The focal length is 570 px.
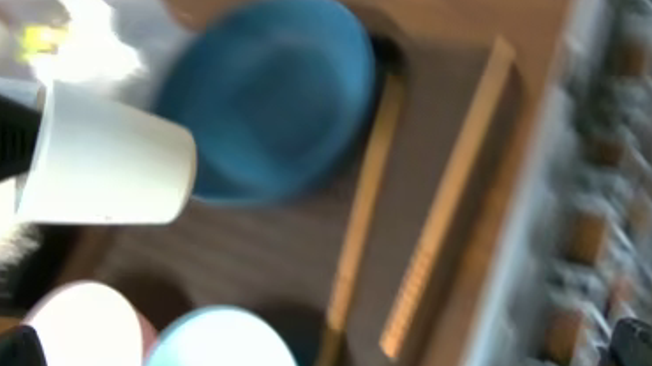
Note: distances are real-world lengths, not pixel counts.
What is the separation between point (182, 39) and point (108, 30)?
0.285ft

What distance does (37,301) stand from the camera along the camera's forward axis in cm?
50.1

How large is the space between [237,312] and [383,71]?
22.9cm

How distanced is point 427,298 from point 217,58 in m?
0.287

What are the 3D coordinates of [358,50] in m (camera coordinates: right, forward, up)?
(0.025, 0.444, 0.104)

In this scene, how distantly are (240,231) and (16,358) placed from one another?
37.3cm

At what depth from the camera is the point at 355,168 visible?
1.458 ft

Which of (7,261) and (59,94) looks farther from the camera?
(7,261)

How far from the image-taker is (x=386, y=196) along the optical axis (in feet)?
1.392

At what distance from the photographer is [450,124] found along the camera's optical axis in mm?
431

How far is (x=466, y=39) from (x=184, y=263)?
0.292 metres

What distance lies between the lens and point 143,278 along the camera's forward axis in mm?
474

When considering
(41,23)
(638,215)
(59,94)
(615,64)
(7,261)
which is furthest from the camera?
(41,23)

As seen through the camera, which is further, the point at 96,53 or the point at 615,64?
the point at 96,53

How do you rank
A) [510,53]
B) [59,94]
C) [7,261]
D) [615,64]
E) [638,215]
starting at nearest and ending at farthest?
[59,94] → [638,215] → [615,64] → [510,53] → [7,261]

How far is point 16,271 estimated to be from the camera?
0.493 m

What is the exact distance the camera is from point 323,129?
46.9 centimetres

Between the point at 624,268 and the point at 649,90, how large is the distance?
0.120 m

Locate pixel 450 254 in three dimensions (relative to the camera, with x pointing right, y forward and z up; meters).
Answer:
(0.083, 0.386, -0.047)

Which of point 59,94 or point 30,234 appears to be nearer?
point 59,94

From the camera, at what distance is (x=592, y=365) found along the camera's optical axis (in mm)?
323

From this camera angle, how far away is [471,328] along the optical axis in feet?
1.189

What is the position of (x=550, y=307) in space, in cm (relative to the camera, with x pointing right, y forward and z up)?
(13.4, 34.7, -7.4)
